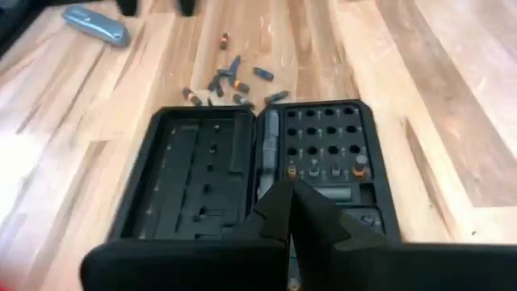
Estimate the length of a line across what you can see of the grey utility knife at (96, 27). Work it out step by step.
Actual size ≈ 3.3 cm
Edge pixels: (92, 37), (102, 14)
Size in the image = √((102 − 92)² + (37 − 14)²) = 25 px
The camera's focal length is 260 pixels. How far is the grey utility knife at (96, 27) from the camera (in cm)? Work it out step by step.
Distance from the camera = focal length × actual size ÷ size in the image = 260 × 3.3 ÷ 25 = 34.3 cm
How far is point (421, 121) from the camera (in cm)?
22.2
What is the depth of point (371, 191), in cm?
18.2
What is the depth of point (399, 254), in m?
0.034
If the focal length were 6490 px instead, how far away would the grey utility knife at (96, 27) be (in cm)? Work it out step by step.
Distance from the camera = focal length × actual size ÷ size in the image = 6490 × 3.3 ÷ 25 = 856.7 cm
